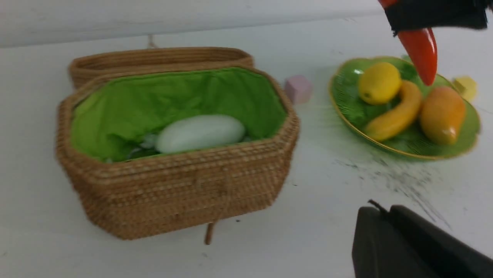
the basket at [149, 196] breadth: 0.24 meters.
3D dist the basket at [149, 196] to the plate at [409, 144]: 0.41 meters.
